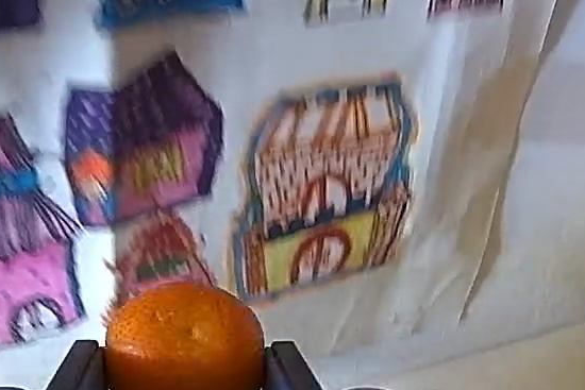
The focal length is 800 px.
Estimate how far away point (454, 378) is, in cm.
39.7
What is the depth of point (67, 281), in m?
0.312
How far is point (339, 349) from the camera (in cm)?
37.8
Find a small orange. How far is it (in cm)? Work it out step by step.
Location: (184, 348)
Endpoints: (105, 360), (262, 360)
Size in the image = 262 - 105 = 157 px
Real size ~ 2.7 cm
Distance from the camera = focal length * real size / size in the image = 800 * 2.7 / 157 = 13.8 cm
